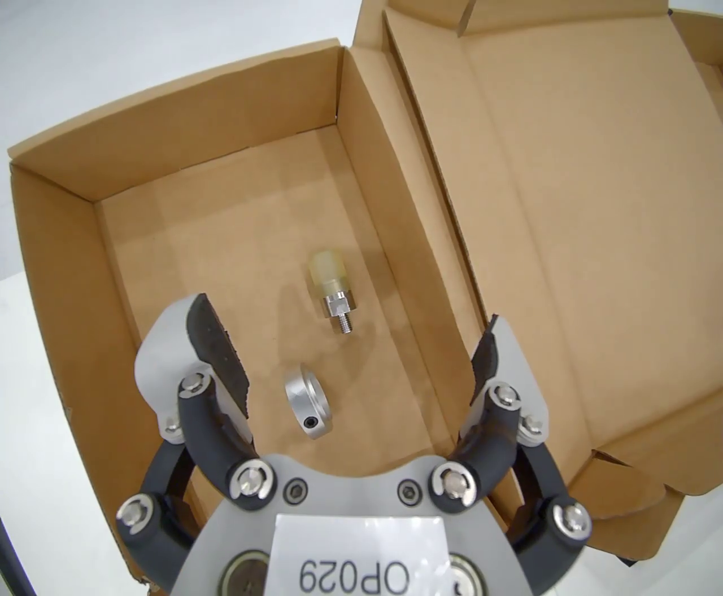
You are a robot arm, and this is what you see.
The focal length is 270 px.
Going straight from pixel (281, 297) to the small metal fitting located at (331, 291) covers 42 mm.
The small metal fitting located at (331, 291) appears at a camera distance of 190 mm.
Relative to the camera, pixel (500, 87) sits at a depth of 175 mm.
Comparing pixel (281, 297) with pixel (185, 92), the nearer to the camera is pixel (185, 92).
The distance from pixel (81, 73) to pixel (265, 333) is 263 mm.
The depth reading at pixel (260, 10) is 211 mm.
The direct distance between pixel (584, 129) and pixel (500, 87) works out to 67 mm.
